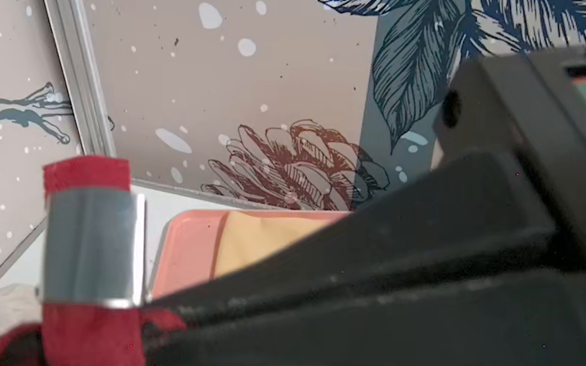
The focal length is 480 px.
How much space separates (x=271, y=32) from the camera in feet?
2.124

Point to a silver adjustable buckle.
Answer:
[96, 249]

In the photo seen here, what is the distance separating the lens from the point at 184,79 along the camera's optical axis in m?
0.711

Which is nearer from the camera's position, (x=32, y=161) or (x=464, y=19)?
(x=464, y=19)

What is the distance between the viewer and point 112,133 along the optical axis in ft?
2.631

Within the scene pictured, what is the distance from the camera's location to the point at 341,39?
636 mm

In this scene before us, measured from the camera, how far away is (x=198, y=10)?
650 mm

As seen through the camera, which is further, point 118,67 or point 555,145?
point 118,67

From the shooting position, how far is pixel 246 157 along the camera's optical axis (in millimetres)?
760

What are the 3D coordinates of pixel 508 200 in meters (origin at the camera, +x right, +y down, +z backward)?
(0.031, 0.003, -0.091)

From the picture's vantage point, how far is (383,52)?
635 millimetres

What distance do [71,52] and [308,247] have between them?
730 mm

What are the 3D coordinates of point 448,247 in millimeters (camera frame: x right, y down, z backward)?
(22, 10, -88)

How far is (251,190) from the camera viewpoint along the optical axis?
2.605 ft

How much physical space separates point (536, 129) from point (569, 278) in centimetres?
2.8

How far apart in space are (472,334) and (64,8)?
73.8 cm

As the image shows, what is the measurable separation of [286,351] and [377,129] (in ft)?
2.033

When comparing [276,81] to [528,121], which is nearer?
[528,121]
